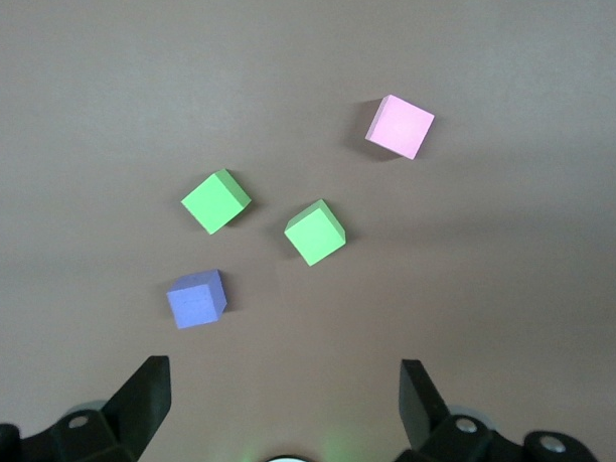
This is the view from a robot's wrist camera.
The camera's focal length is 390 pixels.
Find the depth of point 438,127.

Somewhere near 54.4 centimeters.

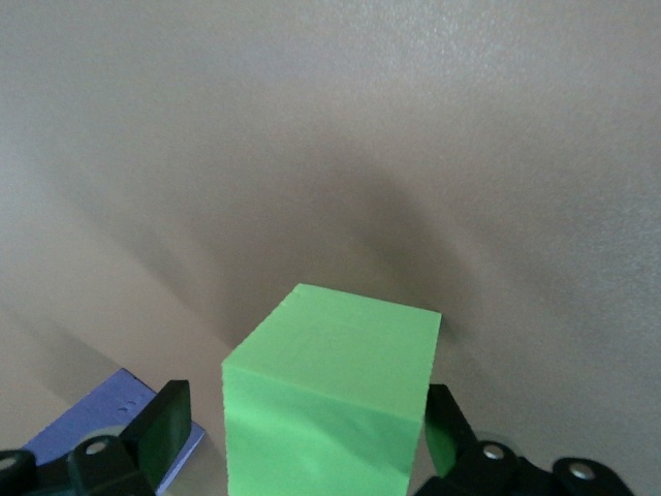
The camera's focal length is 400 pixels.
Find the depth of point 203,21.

Somewhere near 14.5 centimeters.

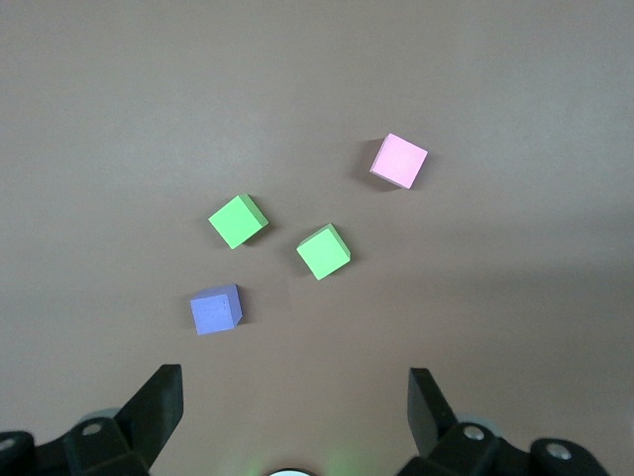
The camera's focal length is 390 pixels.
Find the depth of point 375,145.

Somewhere near 61.9 centimeters.

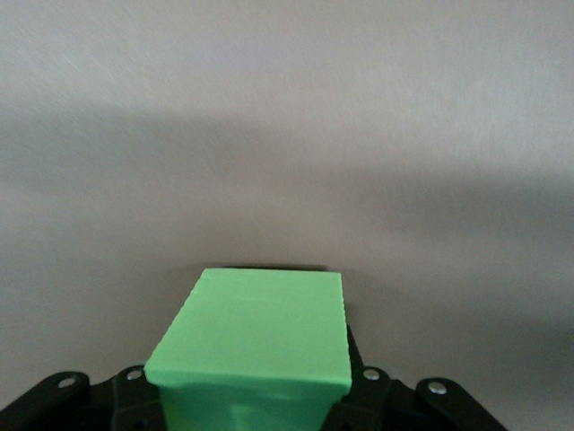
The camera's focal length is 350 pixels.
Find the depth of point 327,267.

Somewhere near 16.0 centimeters.

